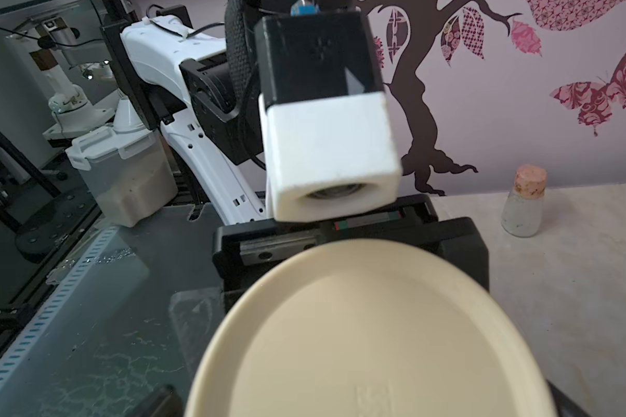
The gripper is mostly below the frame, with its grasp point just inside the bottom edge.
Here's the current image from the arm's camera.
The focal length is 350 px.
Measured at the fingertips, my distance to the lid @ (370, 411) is 1.6 centimetres.
